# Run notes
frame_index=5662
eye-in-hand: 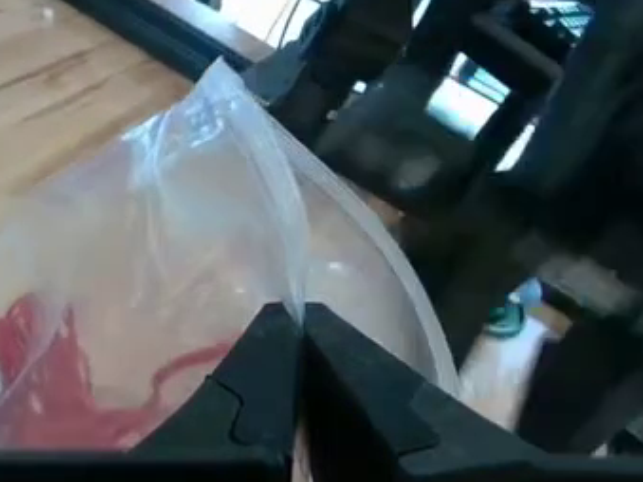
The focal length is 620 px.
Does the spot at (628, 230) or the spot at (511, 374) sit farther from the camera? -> the spot at (511, 374)
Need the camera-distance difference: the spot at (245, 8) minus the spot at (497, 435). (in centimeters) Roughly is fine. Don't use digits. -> two hundred sixty-two centimetres
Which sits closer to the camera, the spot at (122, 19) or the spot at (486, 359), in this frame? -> the spot at (486, 359)
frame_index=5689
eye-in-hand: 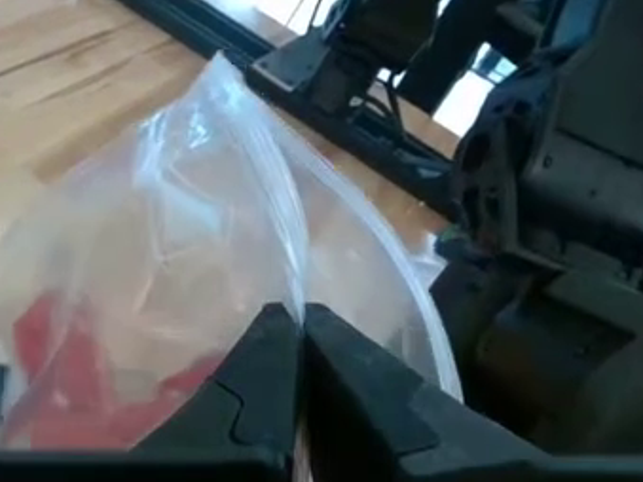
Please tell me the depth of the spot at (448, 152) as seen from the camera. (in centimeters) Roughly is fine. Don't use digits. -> seventy-one centimetres
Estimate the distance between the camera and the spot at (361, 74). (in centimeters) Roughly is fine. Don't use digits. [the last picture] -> sixty-one centimetres
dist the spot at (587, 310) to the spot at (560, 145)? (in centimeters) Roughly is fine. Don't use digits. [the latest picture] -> seven centimetres
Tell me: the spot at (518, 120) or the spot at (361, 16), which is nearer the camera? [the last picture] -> the spot at (518, 120)
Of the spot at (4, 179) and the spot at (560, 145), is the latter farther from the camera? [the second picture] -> no
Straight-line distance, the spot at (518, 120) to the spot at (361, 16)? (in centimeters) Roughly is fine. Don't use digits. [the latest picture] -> thirty-two centimetres
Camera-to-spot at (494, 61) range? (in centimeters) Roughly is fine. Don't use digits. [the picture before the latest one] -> eighty-two centimetres
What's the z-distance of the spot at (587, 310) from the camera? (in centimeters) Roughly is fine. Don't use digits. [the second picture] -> twenty-two centimetres
